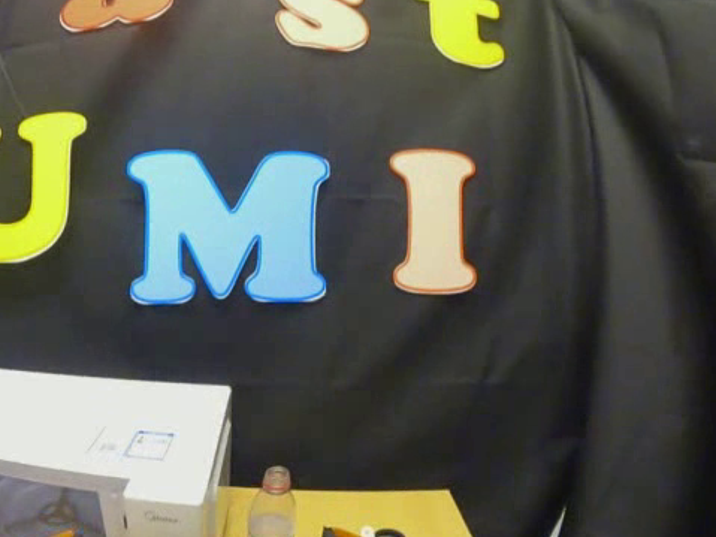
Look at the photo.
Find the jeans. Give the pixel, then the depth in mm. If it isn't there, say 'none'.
none
From this vantage point, how far off is the microwave at <84, 473>, in mm? Reply in plain English. If it isn't there, say 'none'.
The z-distance from the camera to the microwave at <84, 473> is 358 millimeters.
